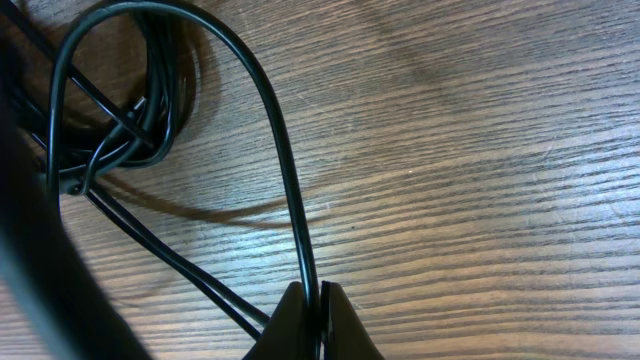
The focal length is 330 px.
Question: Point column 355, row 87 is how far from the camera?
a. 0.119 m b. 0.218 m c. 0.065 m
Answer: a

Question: Hey, which is nearer the camera, point column 53, row 137 or point column 554, row 37?
a. point column 53, row 137 b. point column 554, row 37
Answer: b

Question: please estimate depth for point column 486, row 91
a. 0.059 m b. 0.112 m
Answer: b

Question: So how far is point column 116, row 249 from point column 415, row 147?
a. 0.102 m b. 0.296 m c. 0.174 m d. 0.504 m
Answer: c

Question: What's the camera's distance to point column 531, row 175?
a. 0.122 m b. 0.194 m c. 0.308 m d. 0.488 m
Answer: a

Question: Point column 415, row 147: more than 0.3 m from the lens or not?
a. Yes b. No
Answer: b

